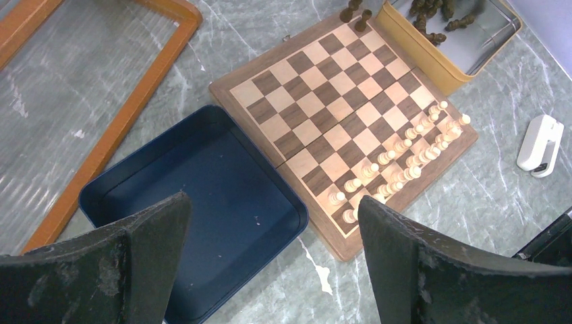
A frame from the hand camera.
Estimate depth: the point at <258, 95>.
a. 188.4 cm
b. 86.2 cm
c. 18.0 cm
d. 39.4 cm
d
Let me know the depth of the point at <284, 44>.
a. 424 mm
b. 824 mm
a
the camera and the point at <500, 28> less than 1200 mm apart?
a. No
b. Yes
b
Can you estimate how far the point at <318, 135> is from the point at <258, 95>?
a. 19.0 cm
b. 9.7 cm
b
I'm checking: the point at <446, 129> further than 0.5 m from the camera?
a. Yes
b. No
b
